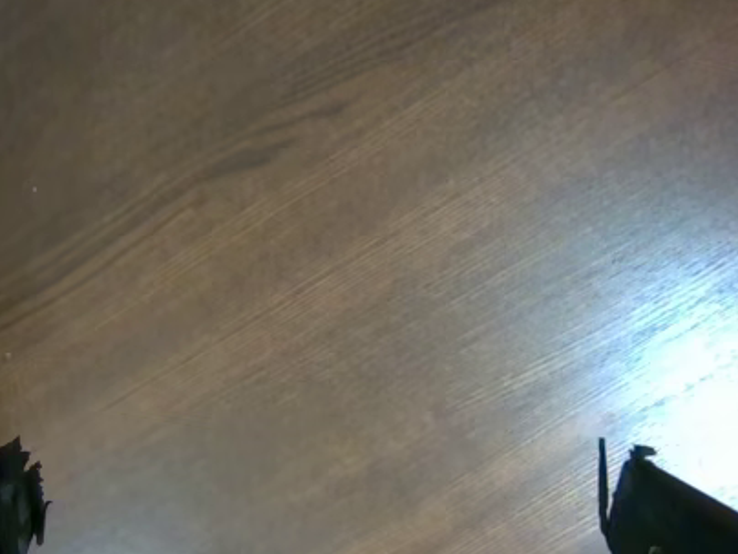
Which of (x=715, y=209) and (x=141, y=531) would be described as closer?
(x=715, y=209)

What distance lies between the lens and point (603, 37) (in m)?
0.327

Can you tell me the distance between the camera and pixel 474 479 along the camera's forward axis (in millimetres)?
359

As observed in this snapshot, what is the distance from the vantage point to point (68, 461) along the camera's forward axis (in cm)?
35.7

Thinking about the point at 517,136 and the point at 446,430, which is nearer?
the point at 517,136

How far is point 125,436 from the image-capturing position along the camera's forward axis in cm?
35.5

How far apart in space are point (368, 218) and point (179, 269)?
0.114 m

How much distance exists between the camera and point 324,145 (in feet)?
1.093

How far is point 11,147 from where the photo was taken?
333 millimetres

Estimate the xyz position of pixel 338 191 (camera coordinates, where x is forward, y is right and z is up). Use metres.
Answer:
(0.336, -0.018, 0.049)

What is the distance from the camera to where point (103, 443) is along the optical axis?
0.356 metres

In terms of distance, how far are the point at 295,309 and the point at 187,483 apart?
129 mm

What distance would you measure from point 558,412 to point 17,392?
32.7 centimetres

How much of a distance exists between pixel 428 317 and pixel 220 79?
180mm

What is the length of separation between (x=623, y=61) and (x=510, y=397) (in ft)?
0.642

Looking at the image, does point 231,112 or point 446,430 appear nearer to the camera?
point 231,112

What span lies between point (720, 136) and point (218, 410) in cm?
32.2

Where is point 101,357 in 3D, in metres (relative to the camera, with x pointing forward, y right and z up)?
(0.348, -0.163, -0.049)

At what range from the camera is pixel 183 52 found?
32.7cm

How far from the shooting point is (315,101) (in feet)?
1.083

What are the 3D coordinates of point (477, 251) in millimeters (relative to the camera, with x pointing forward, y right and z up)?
(341, 61, 15)
